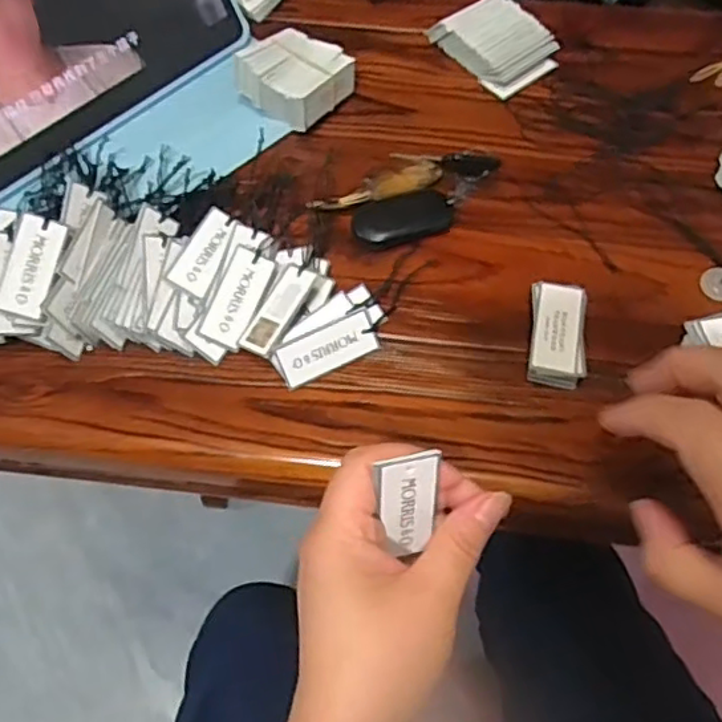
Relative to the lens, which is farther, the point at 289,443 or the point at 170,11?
the point at 170,11

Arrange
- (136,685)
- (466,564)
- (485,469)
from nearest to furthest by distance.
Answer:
1. (466,564)
2. (485,469)
3. (136,685)

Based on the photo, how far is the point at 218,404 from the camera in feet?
1.380

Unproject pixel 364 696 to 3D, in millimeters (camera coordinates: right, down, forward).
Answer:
(1, 118, 260)

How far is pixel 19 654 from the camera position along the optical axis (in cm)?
106.9

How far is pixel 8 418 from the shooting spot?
1.389 ft

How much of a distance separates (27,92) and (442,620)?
0.433m

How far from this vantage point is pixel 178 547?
1133 mm

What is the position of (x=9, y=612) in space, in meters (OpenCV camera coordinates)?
(-0.527, 0.378, 1.107)

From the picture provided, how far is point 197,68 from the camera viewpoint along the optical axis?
55.3cm

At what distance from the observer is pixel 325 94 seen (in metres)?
0.509

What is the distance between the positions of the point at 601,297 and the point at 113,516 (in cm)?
95.6

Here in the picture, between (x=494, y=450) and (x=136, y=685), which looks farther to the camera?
(x=136, y=685)

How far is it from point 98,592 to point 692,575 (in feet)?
3.386

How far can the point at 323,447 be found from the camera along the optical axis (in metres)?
0.405

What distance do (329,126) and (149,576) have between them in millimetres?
824

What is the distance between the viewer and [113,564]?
113.9 cm

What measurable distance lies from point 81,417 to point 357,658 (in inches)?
9.22

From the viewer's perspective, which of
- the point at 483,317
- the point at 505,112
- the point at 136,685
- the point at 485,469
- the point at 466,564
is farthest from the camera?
the point at 136,685

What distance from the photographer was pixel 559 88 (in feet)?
1.787

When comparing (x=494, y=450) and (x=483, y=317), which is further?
(x=483, y=317)

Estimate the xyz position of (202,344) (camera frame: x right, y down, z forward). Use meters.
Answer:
(-0.091, -0.010, 0.423)

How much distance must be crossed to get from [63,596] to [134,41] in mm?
883
